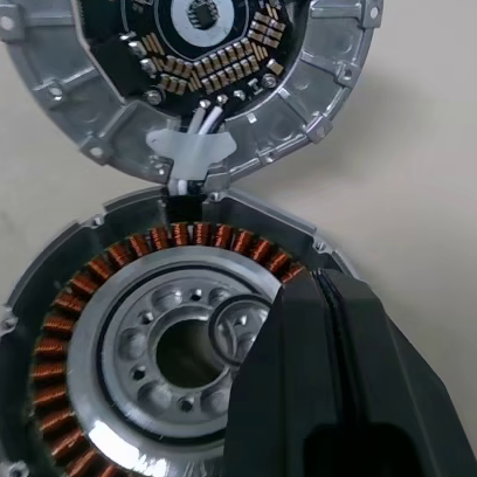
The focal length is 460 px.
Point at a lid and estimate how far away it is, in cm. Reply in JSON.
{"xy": [165, 46], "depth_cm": 11.8}
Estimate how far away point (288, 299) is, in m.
0.08
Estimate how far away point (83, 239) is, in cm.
12.7
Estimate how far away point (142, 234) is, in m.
0.14
